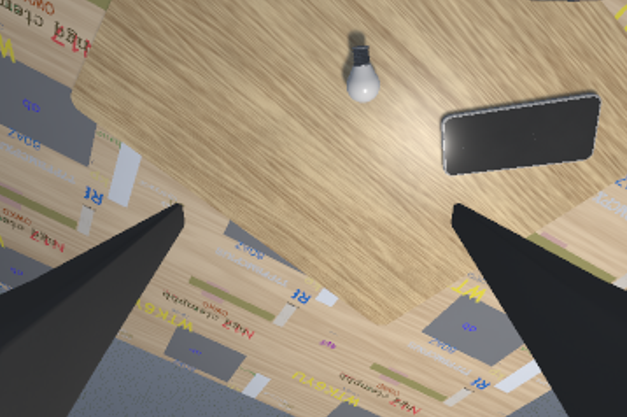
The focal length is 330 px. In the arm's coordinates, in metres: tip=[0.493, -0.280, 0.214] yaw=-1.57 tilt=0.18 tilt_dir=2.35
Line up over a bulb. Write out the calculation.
Bulb: pixel (363, 76)
Going straight down, the gripper lands at: (349, 77)
Gap right in the image ≈ 0.013 m
Gap up in the image ≈ 0.003 m
Image right, in the arm's axes = (cos(yaw), sin(yaw)) = (cos(-1.57), sin(-1.57)) = (0.001, -1.000)
Image up, in the arm's axes = (-sin(yaw), cos(yaw)) = (1.000, 0.001)
Move = gap right × image right + gap up × image up = 0.013 × (0.001, -1.000) + 0.003 × (1.000, 0.001) = (0.003, -0.013) m
Target = tip + move = (0.493, -0.280) + (0.003, -0.013) = (0.496, -0.293) m
Distance to move = √(0.003² + (-0.013)²) = 0.013 m
Lined up already (within 0.02 m)? 0.013 < 0.02, so yes
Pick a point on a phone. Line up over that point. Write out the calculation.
Phone: pixel (521, 135)
Going straight down, the gripper lands at: (349, 77)
Gap right in the image ≈ 0.180 m
Gap up in the image ≈ -0.058 m
Image right, in the arm's axes = (cos(yaw), sin(yaw)) = (cos(-1.57), sin(-1.57)) = (0.001, -1.000)
Image up, in the arm's axes = (-sin(yaw), cos(yaw)) = (1.000, 0.001)
Move = gap right × image right + gap up × image up = 0.180 × (0.001, -1.000) + (-0.058) × (1.000, 0.001) = (-0.058, -0.180) m
Target = tip + move = (0.493, -0.280) + (-0.058, -0.180) = (0.435, -0.460) m
Distance to move = √((-0.058)² + (-0.180)²) = 0.189 m
Lined up already (within 0.02 m)? 0.189 ≥ 0.02, so no
